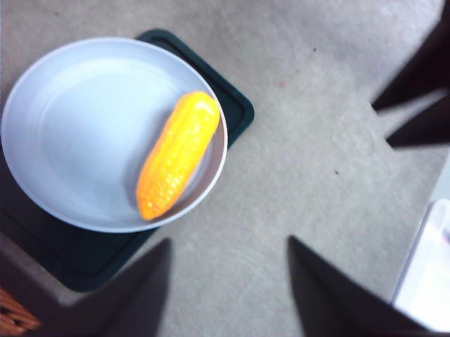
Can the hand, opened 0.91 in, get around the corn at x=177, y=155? No
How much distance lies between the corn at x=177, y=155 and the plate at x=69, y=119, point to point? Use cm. Going straight from the corn at x=177, y=155 to the plate at x=69, y=119 covers 12.0 cm.
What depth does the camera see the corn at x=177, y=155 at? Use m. The camera is separated from the corn at x=177, y=155 by 0.290 m.
